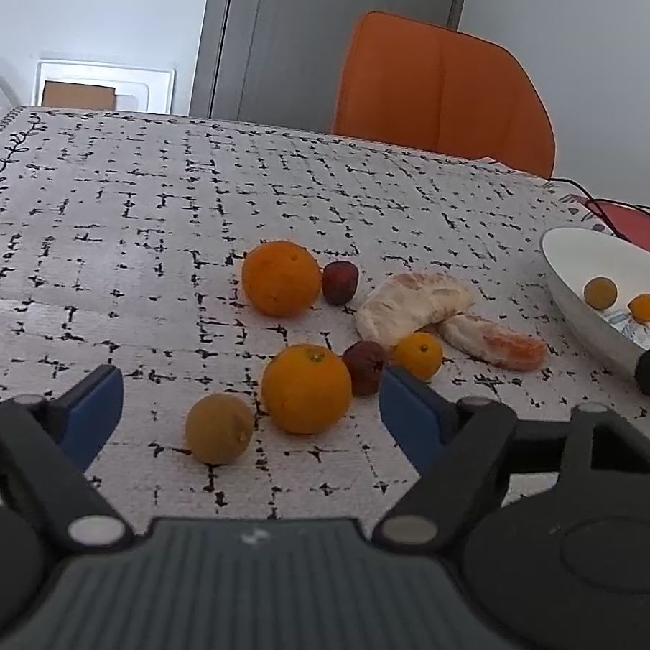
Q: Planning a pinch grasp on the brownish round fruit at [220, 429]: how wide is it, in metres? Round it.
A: 0.03m
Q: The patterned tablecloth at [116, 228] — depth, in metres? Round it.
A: 0.33m
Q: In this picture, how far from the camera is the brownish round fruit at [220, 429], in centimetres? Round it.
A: 19cm
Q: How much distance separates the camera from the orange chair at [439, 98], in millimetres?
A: 898mm
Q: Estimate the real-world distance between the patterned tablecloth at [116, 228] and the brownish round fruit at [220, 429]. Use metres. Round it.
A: 0.18m
